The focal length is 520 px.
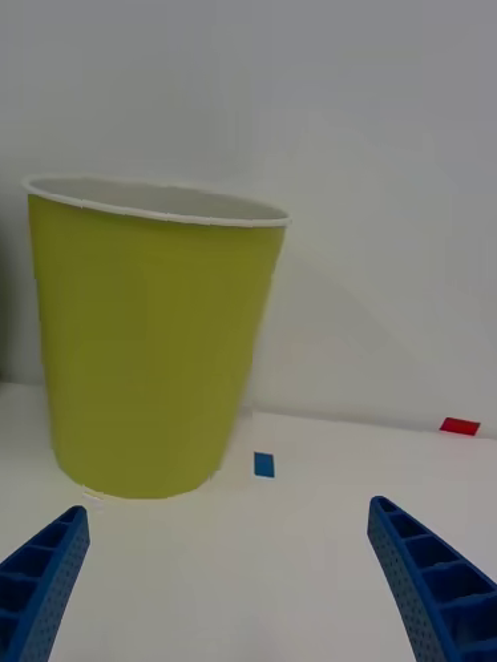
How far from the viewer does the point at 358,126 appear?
0.482 m

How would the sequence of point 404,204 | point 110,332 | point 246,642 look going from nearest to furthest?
point 246,642
point 110,332
point 404,204

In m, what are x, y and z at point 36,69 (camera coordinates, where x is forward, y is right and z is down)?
(0.443, -0.178, -0.219)

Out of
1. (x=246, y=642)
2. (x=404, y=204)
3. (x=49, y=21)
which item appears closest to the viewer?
(x=246, y=642)

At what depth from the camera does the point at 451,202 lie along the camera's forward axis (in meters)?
0.518

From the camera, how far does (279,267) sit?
0.530 metres

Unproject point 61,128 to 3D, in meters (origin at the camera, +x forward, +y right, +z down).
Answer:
(0.463, -0.164, -0.178)

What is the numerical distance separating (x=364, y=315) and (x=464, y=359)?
0.131 m

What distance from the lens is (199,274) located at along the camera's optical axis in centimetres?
34.3

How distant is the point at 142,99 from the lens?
45.8 centimetres

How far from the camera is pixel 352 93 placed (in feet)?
1.547

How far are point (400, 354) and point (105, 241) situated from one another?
0.371 m

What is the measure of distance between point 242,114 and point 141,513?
13.80 inches

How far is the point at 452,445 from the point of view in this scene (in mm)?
597

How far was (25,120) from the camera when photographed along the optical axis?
1.503ft

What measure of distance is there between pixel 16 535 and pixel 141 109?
1.186 feet

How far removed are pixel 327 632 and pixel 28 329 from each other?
40.7 cm

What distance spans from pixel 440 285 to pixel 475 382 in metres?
0.132

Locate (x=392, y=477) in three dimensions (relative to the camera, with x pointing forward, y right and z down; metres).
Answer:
(0.513, 0.143, 0.146)

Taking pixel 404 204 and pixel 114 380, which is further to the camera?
pixel 404 204

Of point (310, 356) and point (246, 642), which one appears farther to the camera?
point (310, 356)

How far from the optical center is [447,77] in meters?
0.475

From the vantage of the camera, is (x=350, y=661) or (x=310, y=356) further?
(x=310, y=356)
